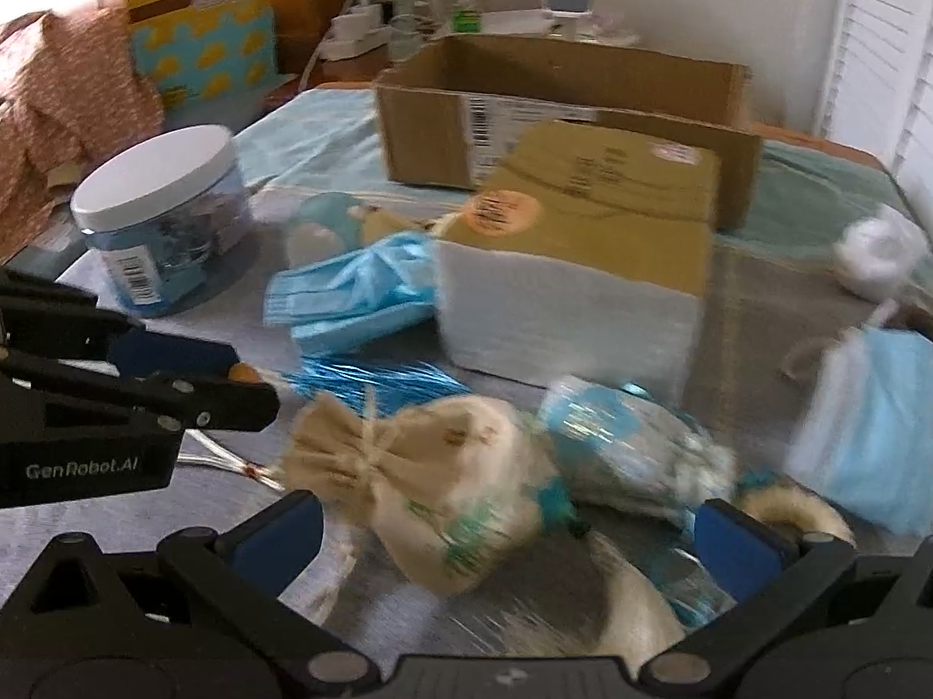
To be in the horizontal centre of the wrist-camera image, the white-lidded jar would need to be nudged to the right.
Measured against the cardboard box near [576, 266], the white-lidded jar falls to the left in the image.
